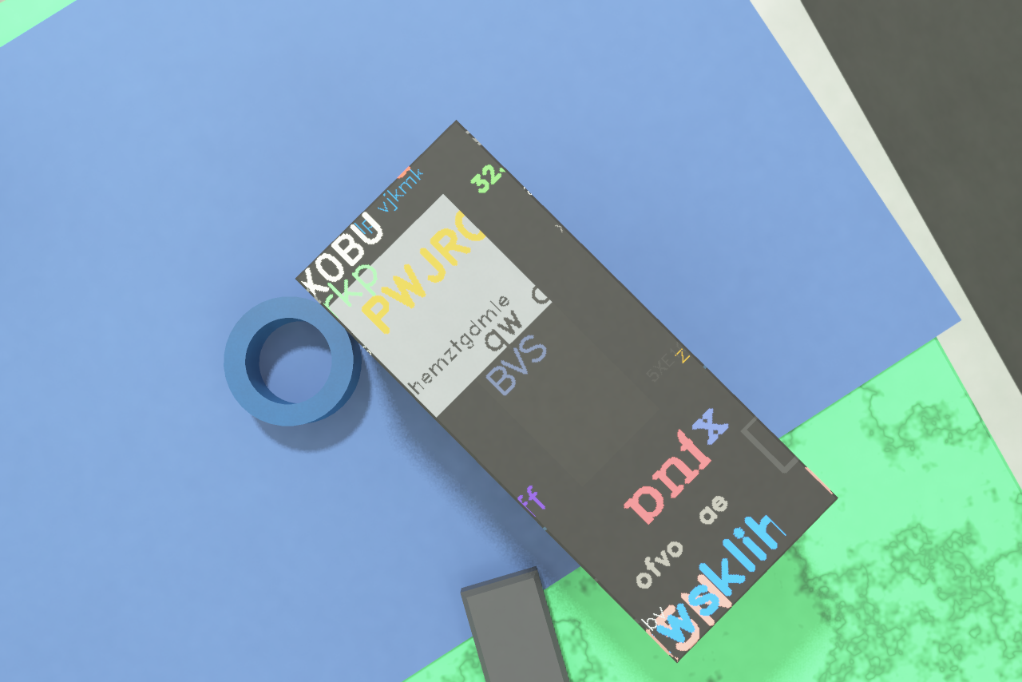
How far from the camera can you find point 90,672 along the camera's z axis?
358 mm

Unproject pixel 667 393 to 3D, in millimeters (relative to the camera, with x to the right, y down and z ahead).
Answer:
(45, 15, 270)

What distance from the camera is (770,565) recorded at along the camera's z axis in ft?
0.88

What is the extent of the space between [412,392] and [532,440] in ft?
0.12

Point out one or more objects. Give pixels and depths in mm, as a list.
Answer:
- box (567, 390): 270 mm

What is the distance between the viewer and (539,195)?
0.37 m

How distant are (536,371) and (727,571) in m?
0.08

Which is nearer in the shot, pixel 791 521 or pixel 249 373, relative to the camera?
pixel 791 521

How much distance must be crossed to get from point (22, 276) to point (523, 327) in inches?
8.55

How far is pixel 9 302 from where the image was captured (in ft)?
1.20

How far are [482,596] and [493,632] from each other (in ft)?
0.04

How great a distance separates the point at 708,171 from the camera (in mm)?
366

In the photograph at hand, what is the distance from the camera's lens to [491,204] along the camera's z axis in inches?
10.74

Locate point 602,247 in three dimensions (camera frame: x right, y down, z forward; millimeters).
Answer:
(36, -36, 365)

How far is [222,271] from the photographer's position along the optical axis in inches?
14.37

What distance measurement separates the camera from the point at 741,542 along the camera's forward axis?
10.55 inches
